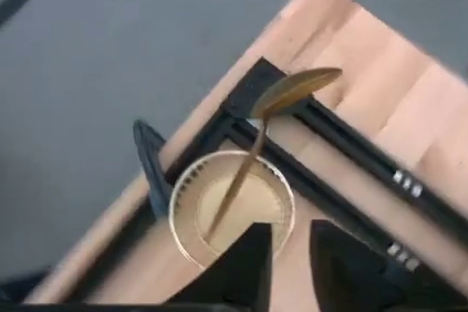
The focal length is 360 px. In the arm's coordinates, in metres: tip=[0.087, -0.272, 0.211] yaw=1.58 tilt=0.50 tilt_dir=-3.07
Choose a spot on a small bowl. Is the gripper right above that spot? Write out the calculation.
Small bowl: at (261, 205)
Spot straight below the gripper: (280, 221)
Gap right in the image ~ -0.018 m
Gap up in the image ~ 0.015 m
Image right, in the arm's axes = (cos(yaw), sin(yaw)) = (cos(1.58), sin(1.58)) = (-0.009, 1.000)
Image up, in the arm's axes = (-sin(yaw), cos(yaw)) = (-1.000, -0.009)
Move = gap right * image right + gap up * image up = -0.018 * (-0.009, 1.000) + 0.015 * (-1.000, -0.009) = (-0.015, -0.018) m
Target = tip + move = (0.087, -0.272) + (-0.015, -0.018) = (0.072, -0.290) m
Distance to move = sqrt((-0.015)**2 + (-0.018)**2) = 0.023 m
Lined up (within 0.02 m)? 0.023 >= 0.02, so no
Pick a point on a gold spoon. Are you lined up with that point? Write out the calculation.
Gold spoon: at (299, 84)
Spot straight below the gripper: (280, 221)
Gap right in the image ~ 0.007 m
Gap up in the image ~ 0.069 m
Image right, in the arm's axes = (cos(yaw), sin(yaw)) = (cos(1.58), sin(1.58)) = (-0.009, 1.000)
Image up, in the arm's axes = (-sin(yaw), cos(yaw)) = (-1.000, -0.009)
Move = gap right * image right + gap up * image up = 0.007 * (-0.009, 1.000) + 0.069 * (-1.000, -0.009) = (-0.069, 0.006) m
Target = tip + move = (0.087, -0.272) + (-0.069, 0.006) = (0.018, -0.266) m
Distance to move = sqrt((-0.069)**2 + 0.006**2) = 0.069 m
Lined up (within 0.02 m)? 0.069 >= 0.02, so no
